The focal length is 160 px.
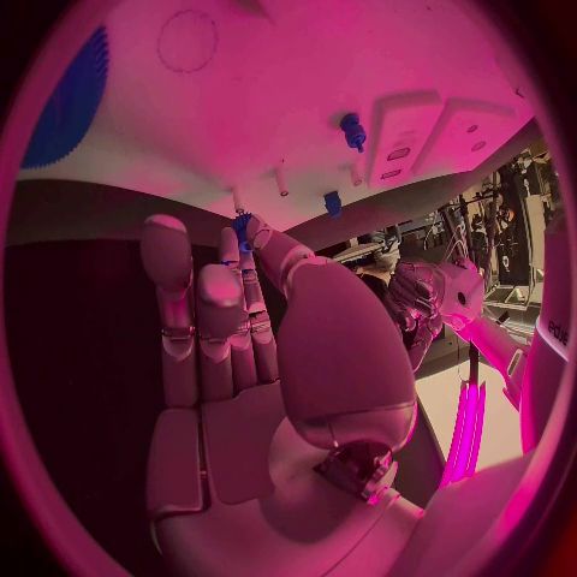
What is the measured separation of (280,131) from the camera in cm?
8.4

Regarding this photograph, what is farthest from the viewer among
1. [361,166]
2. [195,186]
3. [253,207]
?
[253,207]

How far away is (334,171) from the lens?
0.457 feet

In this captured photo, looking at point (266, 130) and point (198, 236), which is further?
point (198, 236)

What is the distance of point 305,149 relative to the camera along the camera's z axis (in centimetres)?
10.5

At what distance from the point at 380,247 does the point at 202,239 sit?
5.136 feet

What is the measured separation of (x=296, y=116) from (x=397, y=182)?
165 mm

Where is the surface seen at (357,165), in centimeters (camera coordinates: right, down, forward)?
(7.4, -9.8, 13.4)

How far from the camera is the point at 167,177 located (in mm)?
83

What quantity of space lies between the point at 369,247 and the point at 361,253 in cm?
11.4

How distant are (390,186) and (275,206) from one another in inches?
6.79

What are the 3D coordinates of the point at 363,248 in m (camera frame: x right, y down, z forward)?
(0.766, -0.311, 1.427)

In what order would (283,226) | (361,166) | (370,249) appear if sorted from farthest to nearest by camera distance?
1. (370,249)
2. (283,226)
3. (361,166)

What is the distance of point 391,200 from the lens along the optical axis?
250 mm

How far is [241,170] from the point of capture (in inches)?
4.24

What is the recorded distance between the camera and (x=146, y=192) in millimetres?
85

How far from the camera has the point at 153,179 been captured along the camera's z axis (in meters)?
0.078

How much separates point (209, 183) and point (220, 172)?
0.013 metres

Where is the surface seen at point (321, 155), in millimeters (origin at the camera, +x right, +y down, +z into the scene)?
(31, -88, 114)

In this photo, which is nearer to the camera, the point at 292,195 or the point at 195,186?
the point at 195,186

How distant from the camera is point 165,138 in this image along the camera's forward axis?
0.058m

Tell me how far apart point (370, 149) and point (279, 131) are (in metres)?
0.085

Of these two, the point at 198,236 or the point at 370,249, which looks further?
the point at 370,249
